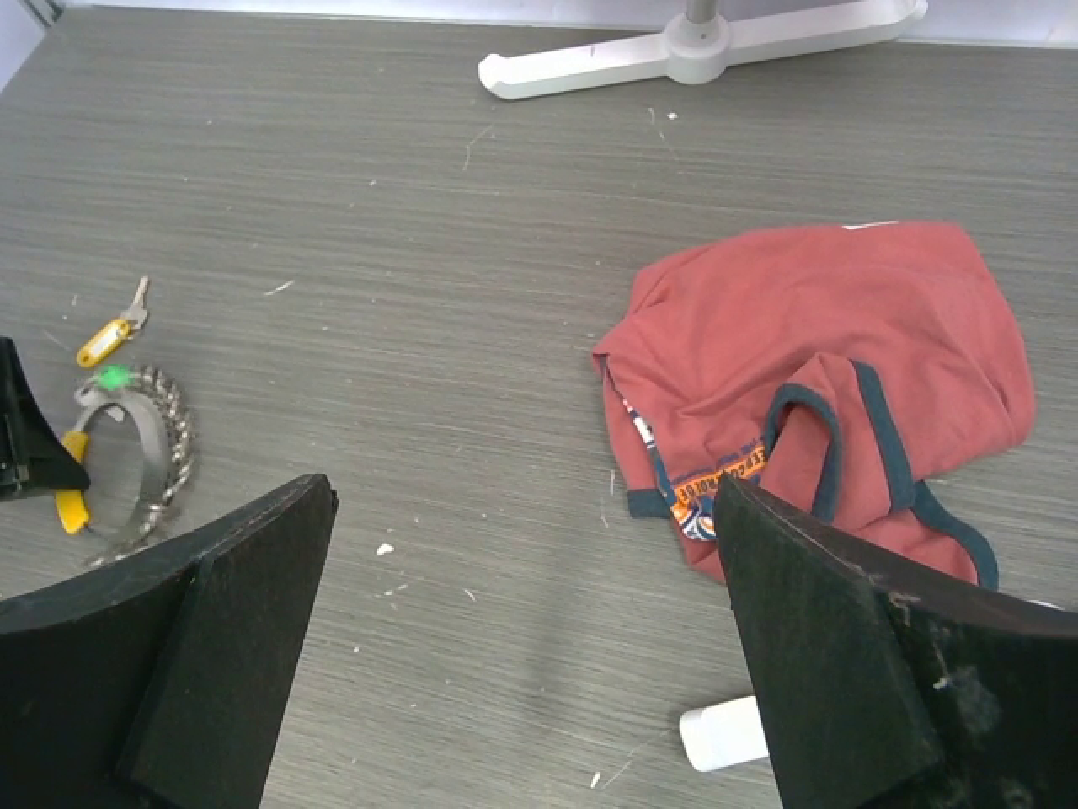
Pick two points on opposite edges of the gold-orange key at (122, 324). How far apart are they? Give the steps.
Real size ~ 7.3 cm
Edge pixels: (85, 367), (146, 297)
Size in the image = sqrt((146 - 85)**2 + (367 - 297)**2) = 93 px
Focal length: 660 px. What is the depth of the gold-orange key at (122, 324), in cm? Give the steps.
Depth = focal length * real size / size in the image = 660 * 7.3 / 93 = 51.8 cm
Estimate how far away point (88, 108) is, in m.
0.667
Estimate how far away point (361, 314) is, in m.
0.509
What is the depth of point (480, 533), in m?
0.422
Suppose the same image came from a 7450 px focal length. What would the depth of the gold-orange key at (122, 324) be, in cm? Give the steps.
Depth = focal length * real size / size in the image = 7450 * 7.3 / 93 = 584.8 cm
